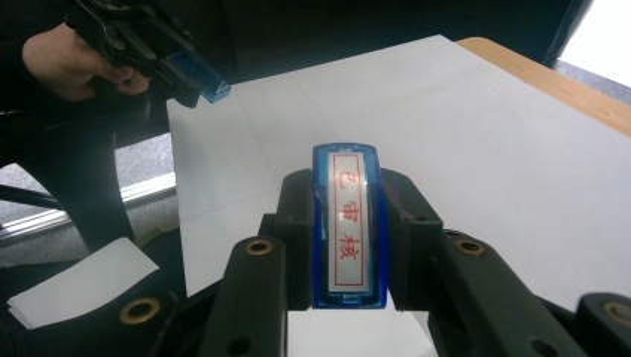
I'm checking: the surface at (423, 241) further than 100 millimetres from the camera?
Answer: no
How much is the distance from the surface at (82, 234) to the stamp at (348, 235)?
Answer: 522 millimetres
Compute the depth of the stamp at (348, 235) in camera coordinates.
Answer: 82 millimetres
Work out how far the surface at (223, 125) is from the camera's viewpoint.
Answer: 444 millimetres
